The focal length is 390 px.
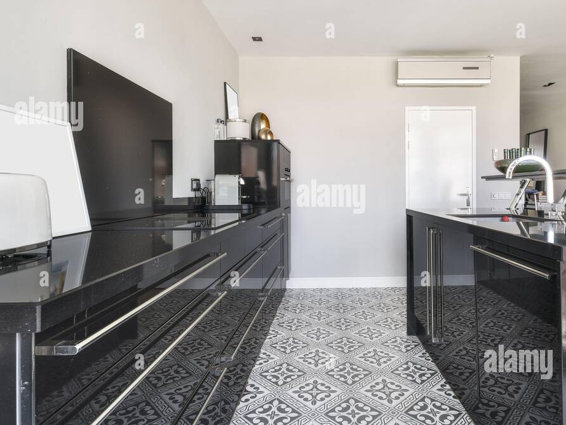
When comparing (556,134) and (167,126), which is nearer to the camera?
(167,126)

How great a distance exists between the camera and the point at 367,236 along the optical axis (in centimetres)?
474

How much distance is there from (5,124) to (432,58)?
436 centimetres

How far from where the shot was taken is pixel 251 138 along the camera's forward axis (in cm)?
460

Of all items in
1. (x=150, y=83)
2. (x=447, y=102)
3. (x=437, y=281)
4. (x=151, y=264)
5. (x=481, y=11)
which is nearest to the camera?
(x=151, y=264)

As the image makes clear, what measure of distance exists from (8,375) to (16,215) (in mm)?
465

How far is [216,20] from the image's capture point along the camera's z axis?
4025mm

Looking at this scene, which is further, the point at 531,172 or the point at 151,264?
the point at 531,172

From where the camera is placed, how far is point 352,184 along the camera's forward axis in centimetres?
478

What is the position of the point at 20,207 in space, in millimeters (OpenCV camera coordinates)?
(-571, -8, 944)

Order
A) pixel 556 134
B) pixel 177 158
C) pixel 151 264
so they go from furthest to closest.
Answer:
pixel 556 134
pixel 177 158
pixel 151 264

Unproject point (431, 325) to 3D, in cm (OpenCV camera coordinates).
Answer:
(93, 70, 231)

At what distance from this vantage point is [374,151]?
15.6 ft

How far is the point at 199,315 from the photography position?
4.11 ft

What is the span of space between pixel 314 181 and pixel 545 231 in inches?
143

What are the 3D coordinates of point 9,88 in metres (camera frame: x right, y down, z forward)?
(-0.96, -0.43, 1.54)

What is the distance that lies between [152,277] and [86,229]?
909 millimetres

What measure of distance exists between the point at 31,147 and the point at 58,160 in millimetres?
140

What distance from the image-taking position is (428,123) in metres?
4.68

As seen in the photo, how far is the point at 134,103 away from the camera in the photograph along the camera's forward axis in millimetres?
2281

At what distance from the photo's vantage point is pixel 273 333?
3.09 meters

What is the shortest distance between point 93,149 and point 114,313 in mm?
1323

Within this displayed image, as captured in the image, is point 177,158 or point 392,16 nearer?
point 177,158
